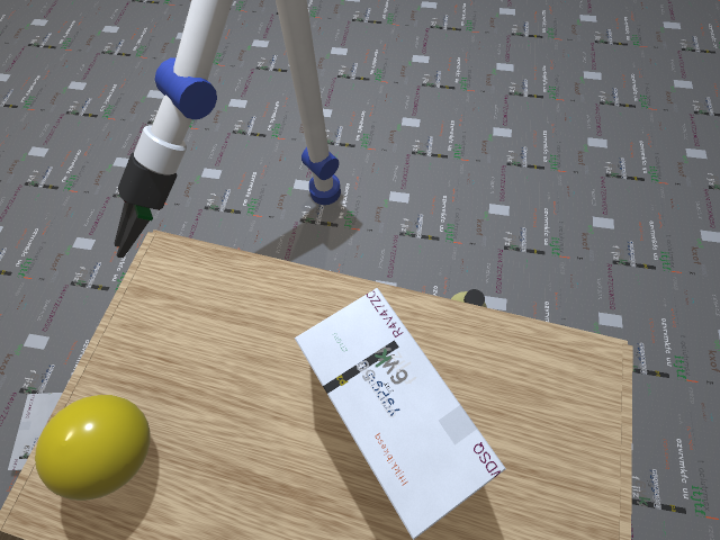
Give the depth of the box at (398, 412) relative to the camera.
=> approximately 26 cm
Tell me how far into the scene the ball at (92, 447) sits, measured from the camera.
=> approximately 27 cm
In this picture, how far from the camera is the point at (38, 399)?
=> approximately 78 cm
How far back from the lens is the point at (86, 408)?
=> approximately 28 cm
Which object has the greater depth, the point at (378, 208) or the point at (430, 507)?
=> the point at (378, 208)
